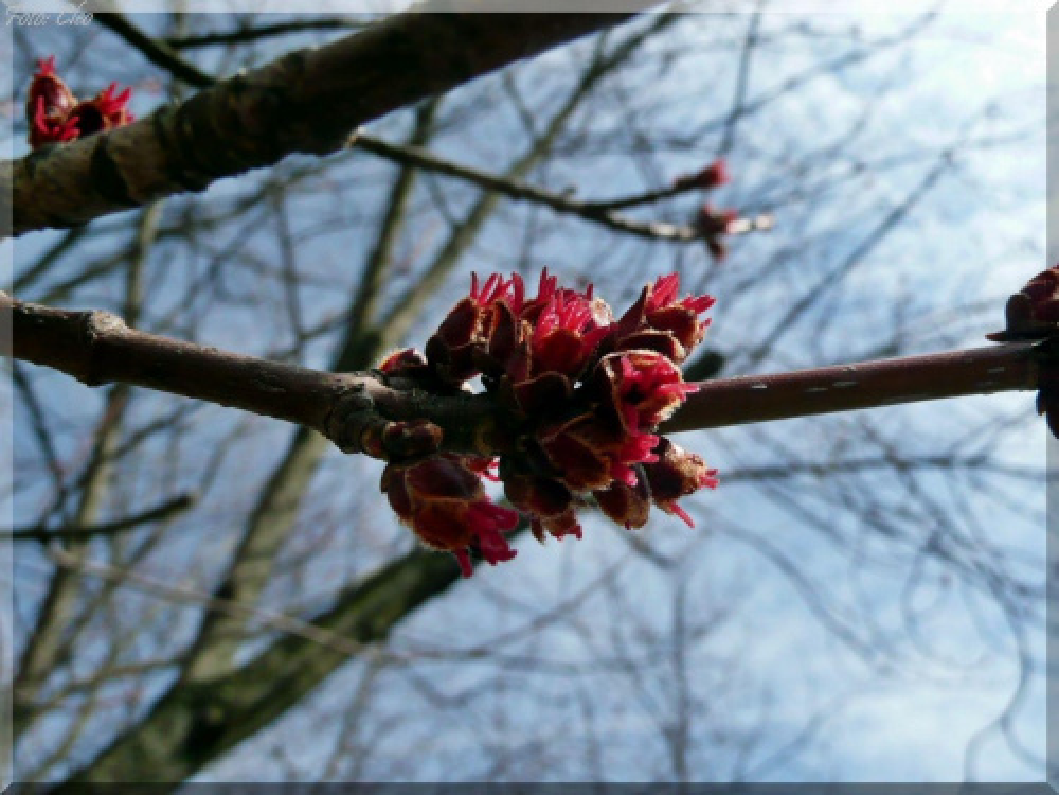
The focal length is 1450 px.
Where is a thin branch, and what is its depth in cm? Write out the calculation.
Position in the image: (558, 200)
Opposite edges: (350, 145), (769, 225)
Apparent size = √((769 - 350)² + (225 - 145)²) = 427 px
Physical size ≈ 5.2 cm
Distance from the camera = focal length × physical size / apparent size = 1450 × 5.2 / 427 = 17.7 cm
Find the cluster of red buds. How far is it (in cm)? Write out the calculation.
Position in the image: (553, 412)
Opposite edges: (397, 509), (710, 306)
Apparent size = √((710 - 397)² + (509 - 306)²) = 373 px
Physical size ≈ 2.3 cm
Distance from the camera = focal length × physical size / apparent size = 1450 × 2.3 / 373 = 8.9 cm
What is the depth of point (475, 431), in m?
0.089
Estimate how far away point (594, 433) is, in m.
0.086
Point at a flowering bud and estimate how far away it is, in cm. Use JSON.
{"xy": [450, 509], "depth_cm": 8.6}
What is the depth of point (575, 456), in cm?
8.6
